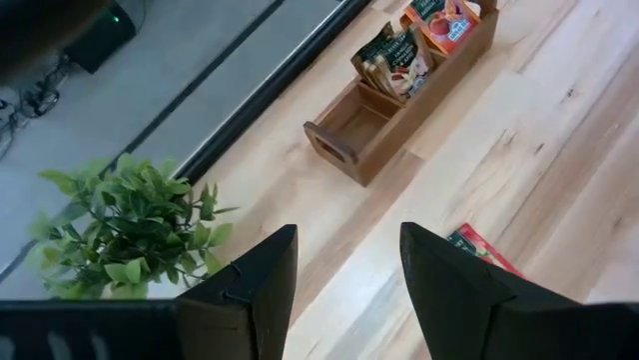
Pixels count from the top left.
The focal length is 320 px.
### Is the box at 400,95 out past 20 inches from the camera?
no

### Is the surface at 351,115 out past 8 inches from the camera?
yes

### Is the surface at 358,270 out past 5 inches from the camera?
yes

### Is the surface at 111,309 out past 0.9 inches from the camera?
yes

